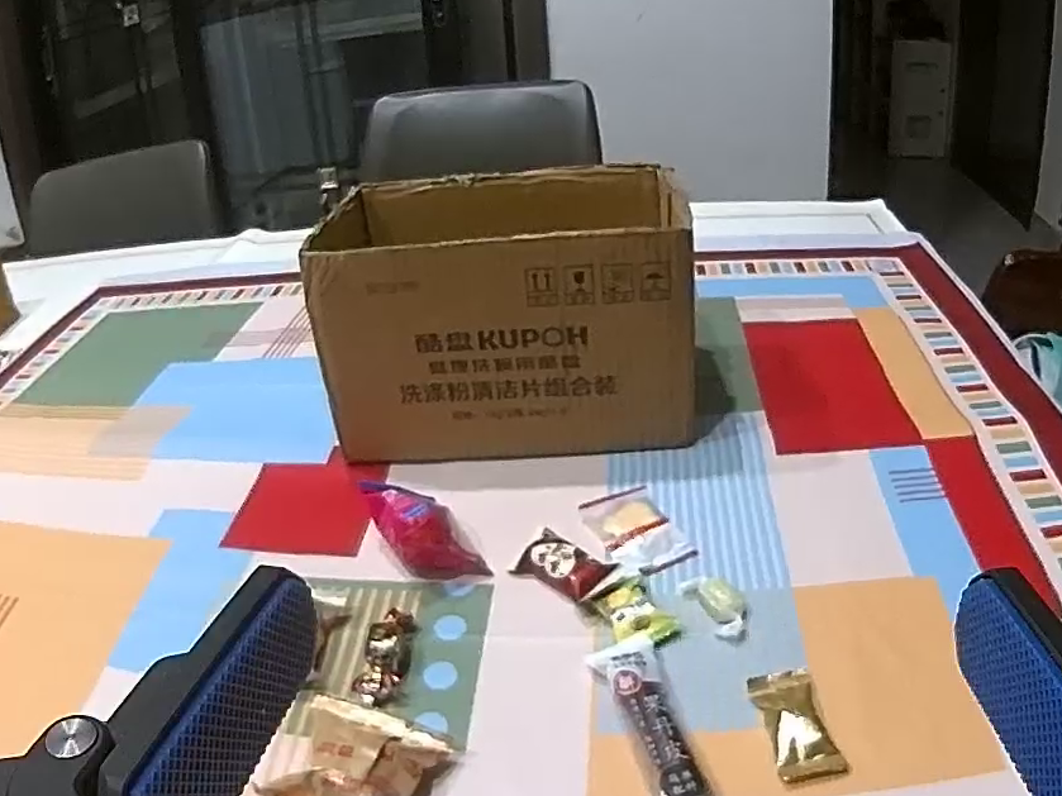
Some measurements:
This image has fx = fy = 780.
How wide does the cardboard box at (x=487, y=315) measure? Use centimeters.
Just about 22.9 centimeters.
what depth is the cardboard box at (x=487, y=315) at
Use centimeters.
Somewhere near 44.7 centimeters.
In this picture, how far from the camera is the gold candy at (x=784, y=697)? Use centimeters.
Somewhere near 32.5 centimeters.
